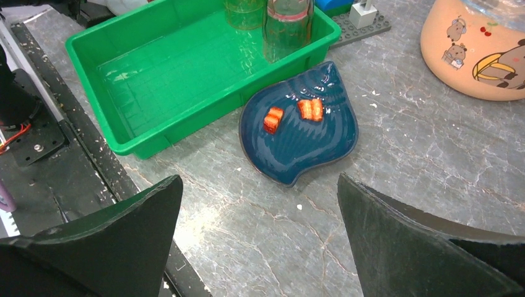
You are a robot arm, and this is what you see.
**Is the tool tip closer to the dish at x=309, y=143 or the green tray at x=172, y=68? Reply in plain English.**
My pick is the dish.

